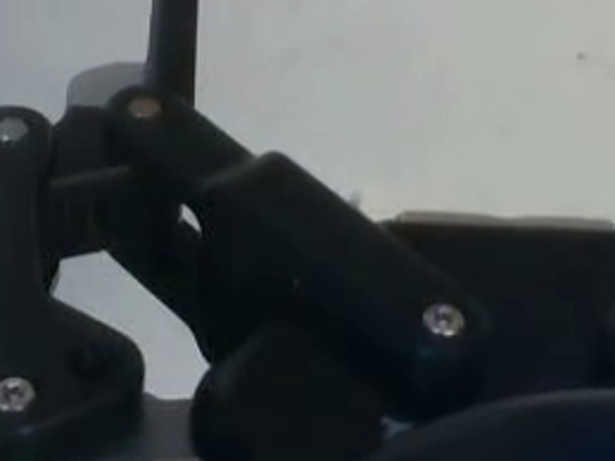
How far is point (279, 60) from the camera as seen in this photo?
523 millimetres

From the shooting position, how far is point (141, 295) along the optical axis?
0.585 metres

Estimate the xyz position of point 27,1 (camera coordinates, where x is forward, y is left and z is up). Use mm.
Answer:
(499, 97, 80)

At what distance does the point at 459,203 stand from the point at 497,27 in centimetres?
7.9

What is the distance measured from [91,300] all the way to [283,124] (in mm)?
113

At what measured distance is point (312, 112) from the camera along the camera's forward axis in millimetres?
538

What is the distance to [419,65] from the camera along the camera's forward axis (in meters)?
0.530

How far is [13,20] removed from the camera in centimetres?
50.3

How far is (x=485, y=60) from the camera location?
1.744 ft

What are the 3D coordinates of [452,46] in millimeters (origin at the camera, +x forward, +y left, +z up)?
(526, -53, 67)

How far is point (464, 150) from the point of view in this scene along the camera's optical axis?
1.822 ft

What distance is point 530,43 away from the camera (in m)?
0.529

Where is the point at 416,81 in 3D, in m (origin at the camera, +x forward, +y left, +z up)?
(0.535, -0.040, 0.055)

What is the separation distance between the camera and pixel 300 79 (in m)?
0.529

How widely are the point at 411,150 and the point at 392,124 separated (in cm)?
1.5
